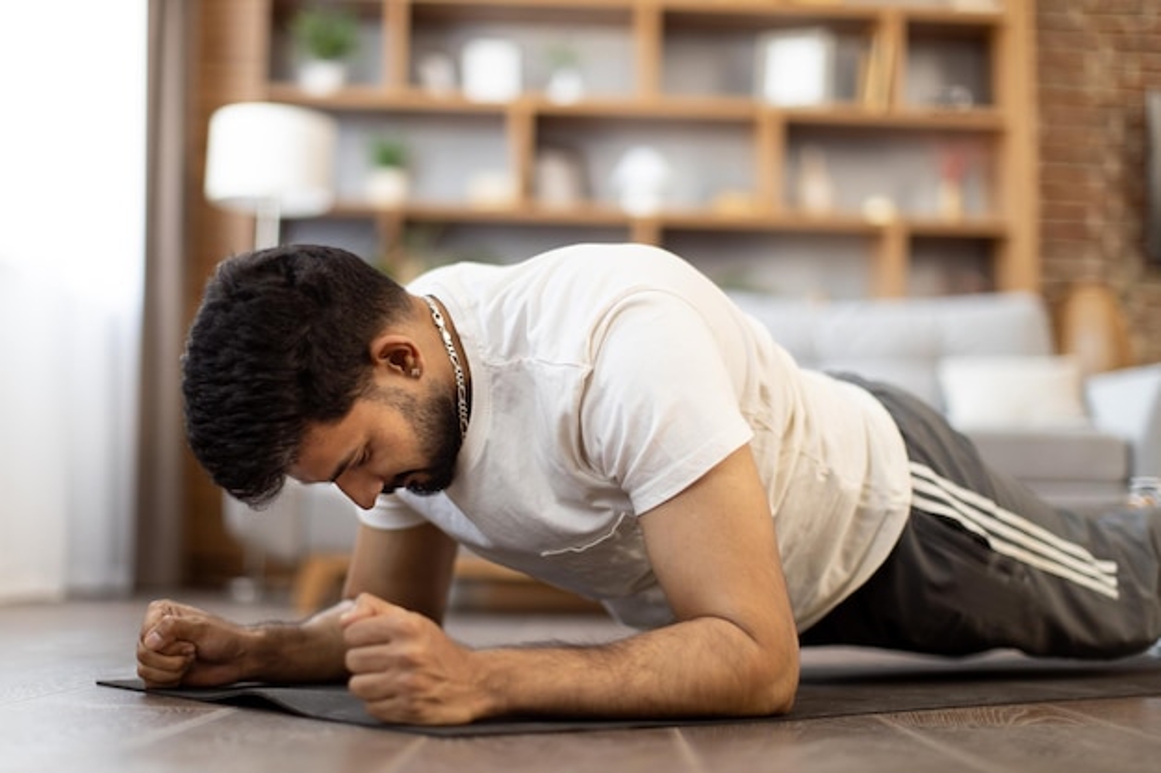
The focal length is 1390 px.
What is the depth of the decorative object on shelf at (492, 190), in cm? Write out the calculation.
Endpoints: (466, 191), (517, 191)
Physical span ~ 18.6 cm
Span in pixels = 517 - 466 = 51 px
Distance from the camera = focal length * physical span / span in pixels = 1390 * 18.6 / 51 = 506.9 cm
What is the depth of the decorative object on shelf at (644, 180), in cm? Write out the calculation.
Endpoints: (641, 145), (641, 216)
Physical span ~ 26.2 cm
Span in pixels = 216 - 145 = 71 px
Distance from the camera = focal length * physical span / span in pixels = 1390 * 26.2 / 71 = 512.9 cm
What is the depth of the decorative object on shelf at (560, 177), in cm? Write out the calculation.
Endpoints: (560, 148), (560, 206)
Physical span ~ 21.8 cm
Span in pixels = 206 - 148 = 58 px
Distance from the camera = focal length * physical span / span in pixels = 1390 * 21.8 / 58 = 522.4 cm
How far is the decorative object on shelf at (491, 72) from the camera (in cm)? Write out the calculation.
Endpoints: (490, 38), (490, 100)
Physical span ~ 22.9 cm
Span in pixels = 100 - 38 = 62 px
Distance from the camera = focal length * physical span / span in pixels = 1390 * 22.9 / 62 = 513.4 cm
